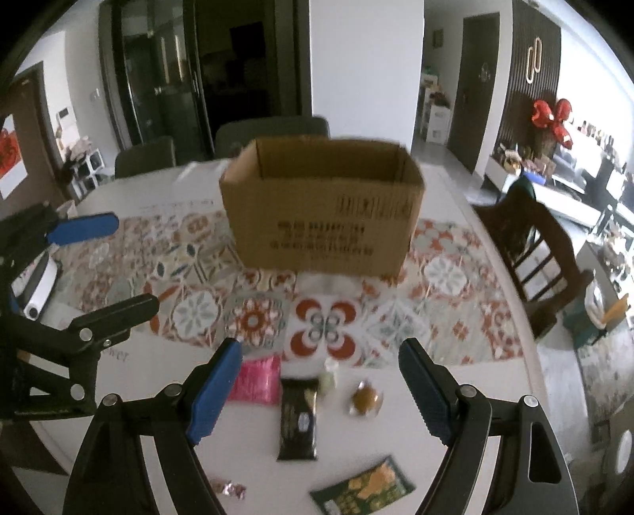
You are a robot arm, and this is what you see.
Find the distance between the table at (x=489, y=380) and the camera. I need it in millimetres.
230 mm
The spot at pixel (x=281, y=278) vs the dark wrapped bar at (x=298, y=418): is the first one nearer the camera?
nope
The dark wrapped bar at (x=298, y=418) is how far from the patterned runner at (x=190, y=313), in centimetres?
20.7 cm
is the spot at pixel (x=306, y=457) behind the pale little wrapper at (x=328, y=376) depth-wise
nope
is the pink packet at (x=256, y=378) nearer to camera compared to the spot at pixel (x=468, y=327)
yep
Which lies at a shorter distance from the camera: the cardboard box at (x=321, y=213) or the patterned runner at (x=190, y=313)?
the cardboard box
